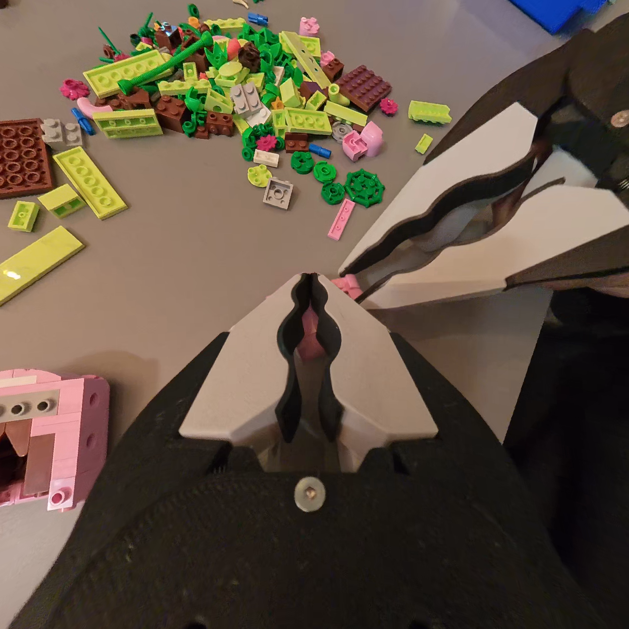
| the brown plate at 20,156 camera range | 14.8 cm. |
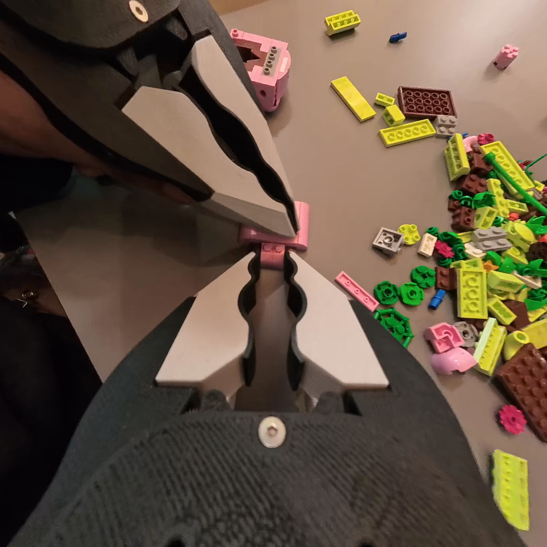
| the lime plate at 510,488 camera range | 12.4 cm. |
